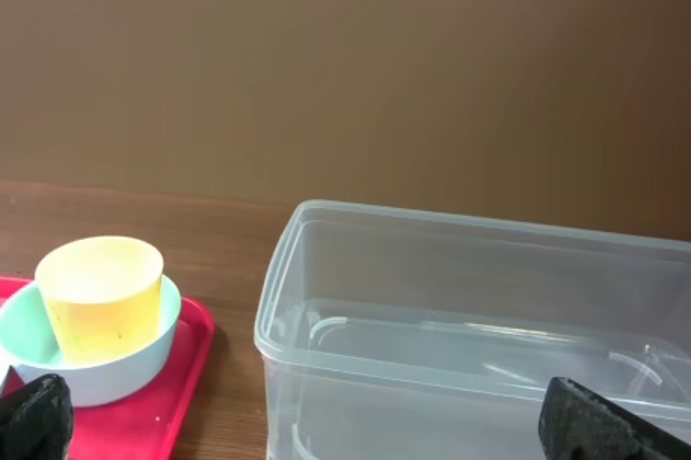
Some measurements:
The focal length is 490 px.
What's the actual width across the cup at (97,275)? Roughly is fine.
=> 7 cm
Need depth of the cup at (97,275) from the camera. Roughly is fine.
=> 32 cm
